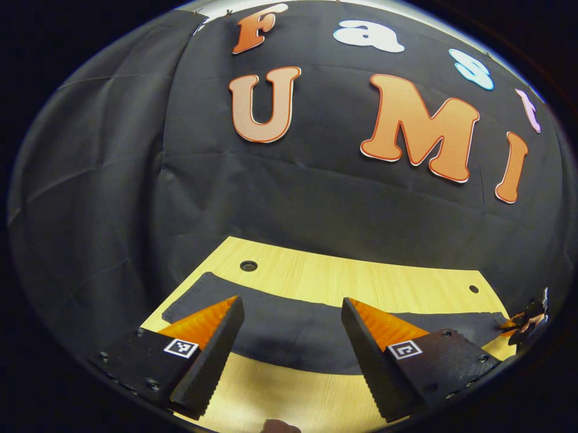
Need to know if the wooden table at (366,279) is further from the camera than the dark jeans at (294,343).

yes

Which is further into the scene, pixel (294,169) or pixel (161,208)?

pixel (161,208)

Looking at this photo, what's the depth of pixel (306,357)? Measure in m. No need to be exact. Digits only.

0.27

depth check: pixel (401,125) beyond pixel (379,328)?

yes

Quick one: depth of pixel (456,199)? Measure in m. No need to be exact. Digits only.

0.45

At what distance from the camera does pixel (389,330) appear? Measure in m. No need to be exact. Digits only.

0.09

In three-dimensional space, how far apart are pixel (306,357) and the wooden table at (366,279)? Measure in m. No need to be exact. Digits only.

0.36

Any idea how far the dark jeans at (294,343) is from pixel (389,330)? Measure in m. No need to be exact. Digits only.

0.31

